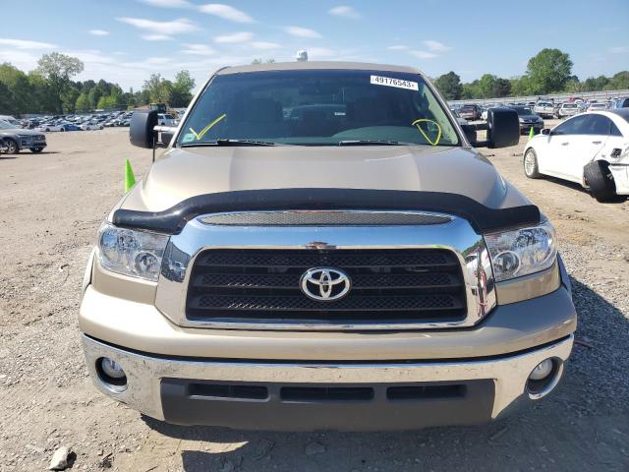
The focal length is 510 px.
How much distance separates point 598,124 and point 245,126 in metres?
8.76

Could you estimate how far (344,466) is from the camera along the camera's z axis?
2.47m

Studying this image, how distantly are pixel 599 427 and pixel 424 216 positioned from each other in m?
1.74

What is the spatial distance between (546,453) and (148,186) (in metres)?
2.36

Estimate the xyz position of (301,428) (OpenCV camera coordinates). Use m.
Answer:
(-0.05, 0.76, 2.00)

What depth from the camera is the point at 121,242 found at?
216 centimetres

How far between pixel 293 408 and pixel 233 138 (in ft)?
6.12

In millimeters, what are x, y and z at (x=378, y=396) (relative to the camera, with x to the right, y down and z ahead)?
(247, 617, 1948)

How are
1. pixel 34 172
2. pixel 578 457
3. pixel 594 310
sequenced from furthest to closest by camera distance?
pixel 34 172, pixel 594 310, pixel 578 457

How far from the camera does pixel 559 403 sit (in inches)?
116

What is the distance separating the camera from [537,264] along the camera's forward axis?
7.04 feet

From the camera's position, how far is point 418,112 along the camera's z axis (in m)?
3.55

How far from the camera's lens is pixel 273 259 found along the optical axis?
1979 millimetres

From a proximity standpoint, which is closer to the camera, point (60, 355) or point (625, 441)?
point (625, 441)

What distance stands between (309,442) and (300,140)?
1.76 metres

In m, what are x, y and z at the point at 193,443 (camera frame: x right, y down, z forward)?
(-0.63, 1.08, 2.64)

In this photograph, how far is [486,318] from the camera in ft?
6.61

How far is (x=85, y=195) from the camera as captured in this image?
10930 millimetres

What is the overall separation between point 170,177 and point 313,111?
1.39m

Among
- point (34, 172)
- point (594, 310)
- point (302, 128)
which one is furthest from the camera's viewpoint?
point (34, 172)

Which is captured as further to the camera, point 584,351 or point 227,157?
point 584,351

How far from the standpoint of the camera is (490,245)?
204cm

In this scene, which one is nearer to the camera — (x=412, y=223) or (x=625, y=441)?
(x=412, y=223)
